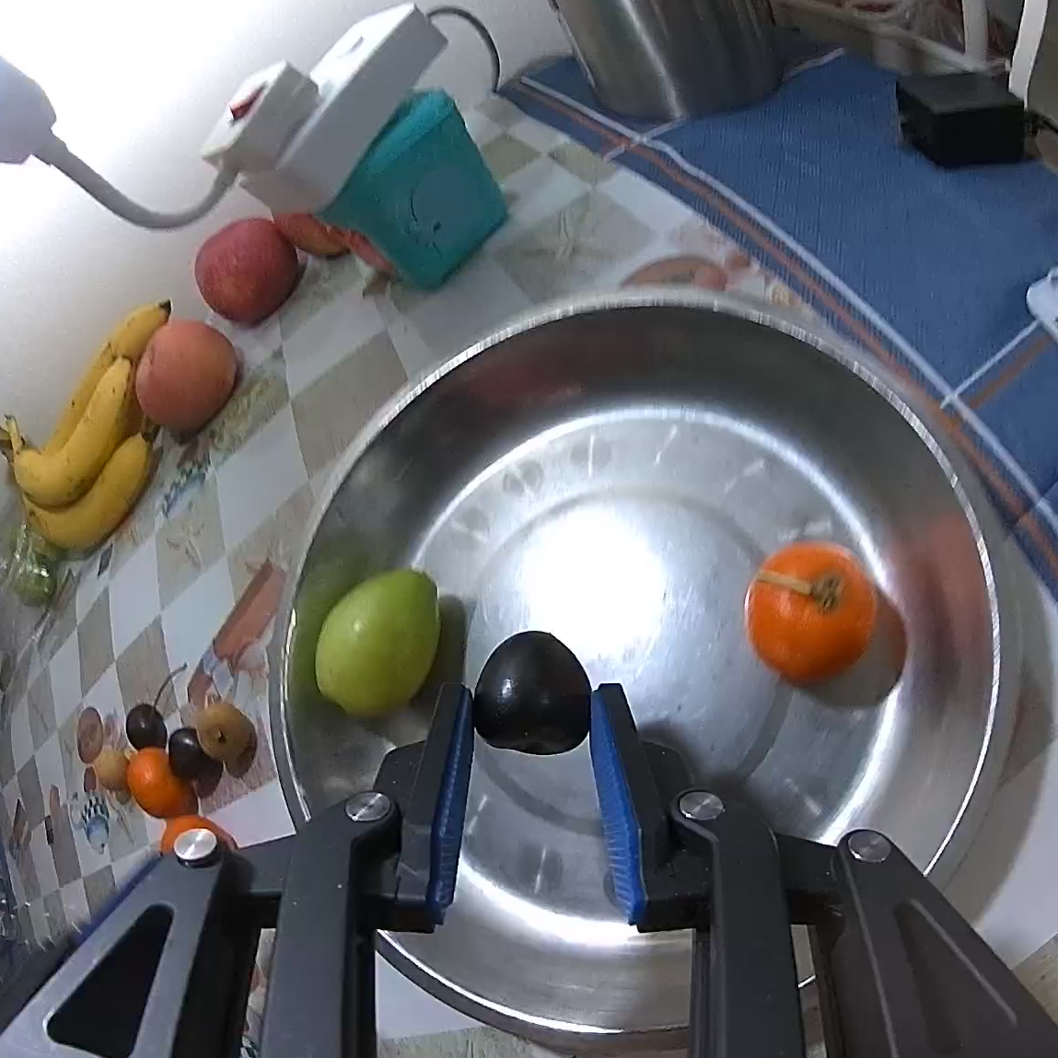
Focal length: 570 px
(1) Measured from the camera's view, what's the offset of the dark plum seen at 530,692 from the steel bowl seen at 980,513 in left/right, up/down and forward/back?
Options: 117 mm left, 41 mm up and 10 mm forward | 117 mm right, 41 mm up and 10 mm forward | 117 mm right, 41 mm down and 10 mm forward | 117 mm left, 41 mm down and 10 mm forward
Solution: 117 mm left, 41 mm down and 10 mm forward
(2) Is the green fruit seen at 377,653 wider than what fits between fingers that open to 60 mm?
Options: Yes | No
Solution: No
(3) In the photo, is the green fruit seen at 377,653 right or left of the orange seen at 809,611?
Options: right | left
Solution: left
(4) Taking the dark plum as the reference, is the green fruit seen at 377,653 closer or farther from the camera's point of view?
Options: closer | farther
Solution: farther
